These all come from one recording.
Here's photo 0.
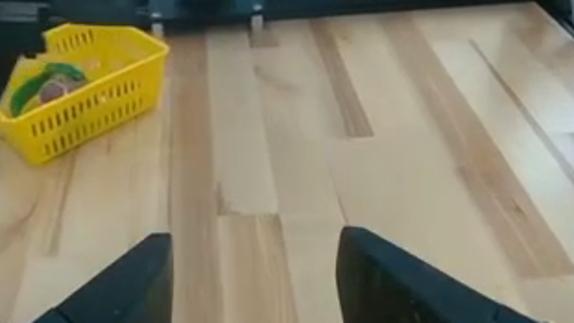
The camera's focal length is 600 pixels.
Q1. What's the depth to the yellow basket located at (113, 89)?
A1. 473 millimeters

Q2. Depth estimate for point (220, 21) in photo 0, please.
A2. 640 millimeters

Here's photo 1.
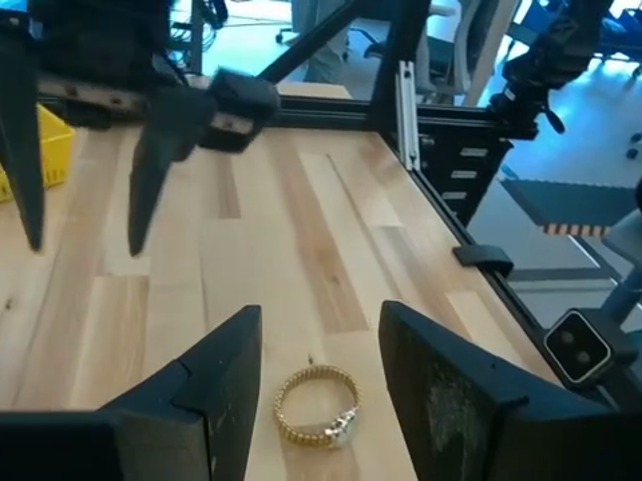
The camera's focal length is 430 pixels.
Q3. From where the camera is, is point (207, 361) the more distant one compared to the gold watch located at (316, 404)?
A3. nope

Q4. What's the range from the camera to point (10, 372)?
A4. 269 millimeters

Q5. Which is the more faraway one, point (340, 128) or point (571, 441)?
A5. point (340, 128)

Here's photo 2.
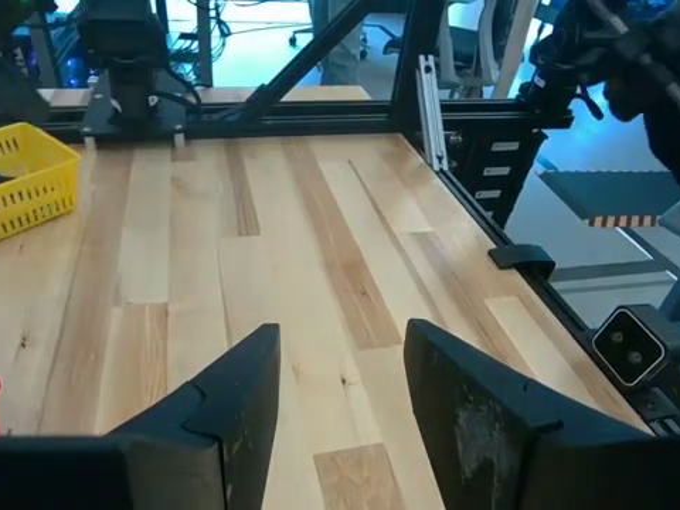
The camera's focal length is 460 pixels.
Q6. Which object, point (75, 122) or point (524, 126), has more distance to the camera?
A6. point (524, 126)

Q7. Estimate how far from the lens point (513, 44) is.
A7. 2091 millimeters

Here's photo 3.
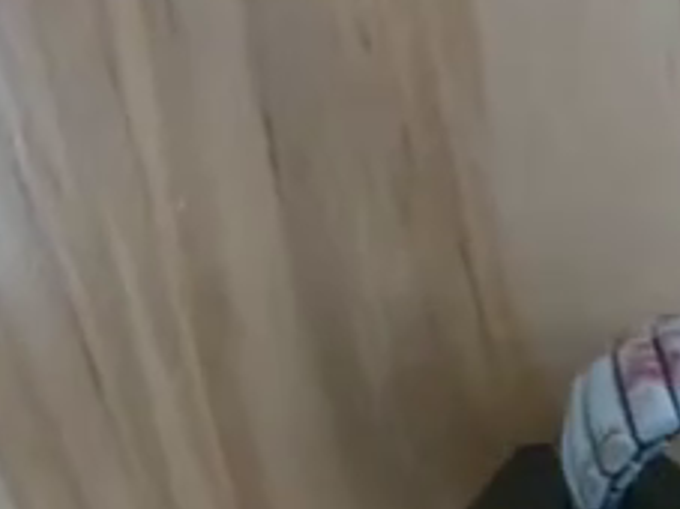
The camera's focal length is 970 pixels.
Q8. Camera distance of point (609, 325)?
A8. 111 millimeters

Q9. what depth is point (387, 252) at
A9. 107 millimeters

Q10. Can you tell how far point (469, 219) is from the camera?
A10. 108 millimeters

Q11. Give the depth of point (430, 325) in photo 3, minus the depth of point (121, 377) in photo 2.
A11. -195 millimeters

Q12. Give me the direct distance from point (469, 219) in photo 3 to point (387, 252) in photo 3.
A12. 10 millimeters

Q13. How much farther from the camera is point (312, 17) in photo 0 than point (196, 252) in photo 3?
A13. 555 millimeters

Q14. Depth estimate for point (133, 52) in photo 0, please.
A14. 530 millimeters

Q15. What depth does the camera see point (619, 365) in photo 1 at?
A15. 322 millimeters

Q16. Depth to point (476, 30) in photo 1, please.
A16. 2070 millimeters

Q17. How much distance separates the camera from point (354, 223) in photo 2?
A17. 478 millimeters

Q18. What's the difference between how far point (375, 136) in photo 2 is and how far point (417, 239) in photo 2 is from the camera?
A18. 179 millimeters

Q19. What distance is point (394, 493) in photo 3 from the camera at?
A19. 111 millimeters

